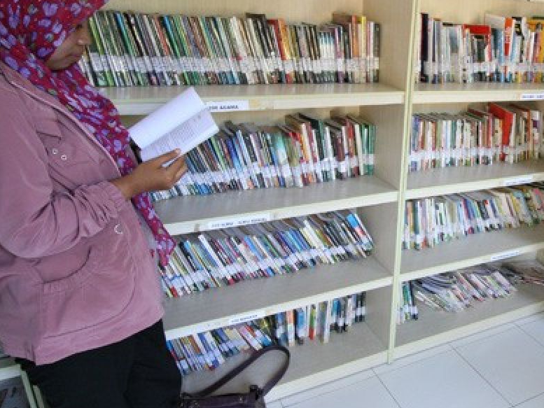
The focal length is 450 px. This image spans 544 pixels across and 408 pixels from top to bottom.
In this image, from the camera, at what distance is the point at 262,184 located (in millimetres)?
1957

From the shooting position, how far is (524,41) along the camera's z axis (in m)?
2.10

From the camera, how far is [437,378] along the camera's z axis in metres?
2.17

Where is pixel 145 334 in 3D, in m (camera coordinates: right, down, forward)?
(-0.38, 0.40, 1.46)

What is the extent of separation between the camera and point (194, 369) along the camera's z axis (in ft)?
7.17

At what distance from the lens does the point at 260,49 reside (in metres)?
1.77

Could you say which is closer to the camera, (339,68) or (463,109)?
(339,68)

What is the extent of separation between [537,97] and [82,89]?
6.08ft

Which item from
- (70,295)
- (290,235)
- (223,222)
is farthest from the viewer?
(290,235)

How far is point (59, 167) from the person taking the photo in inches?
43.5

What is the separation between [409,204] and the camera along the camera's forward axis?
225 cm

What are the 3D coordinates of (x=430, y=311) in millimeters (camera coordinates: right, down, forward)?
(925, 627, 2538)

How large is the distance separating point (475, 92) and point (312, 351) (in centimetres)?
144

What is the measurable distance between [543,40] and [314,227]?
4.94 ft

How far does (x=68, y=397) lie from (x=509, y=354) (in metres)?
2.10

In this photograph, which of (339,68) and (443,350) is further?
(443,350)

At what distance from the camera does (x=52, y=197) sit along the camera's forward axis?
106 cm

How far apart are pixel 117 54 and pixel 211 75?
12.8 inches

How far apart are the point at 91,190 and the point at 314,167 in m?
1.07

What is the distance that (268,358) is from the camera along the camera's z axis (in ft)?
7.31

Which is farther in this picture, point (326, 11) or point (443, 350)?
point (443, 350)

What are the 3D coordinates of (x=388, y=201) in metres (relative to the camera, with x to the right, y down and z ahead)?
(0.51, -0.01, 1.93)

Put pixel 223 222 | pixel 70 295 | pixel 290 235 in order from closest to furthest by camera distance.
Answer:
pixel 70 295 → pixel 223 222 → pixel 290 235
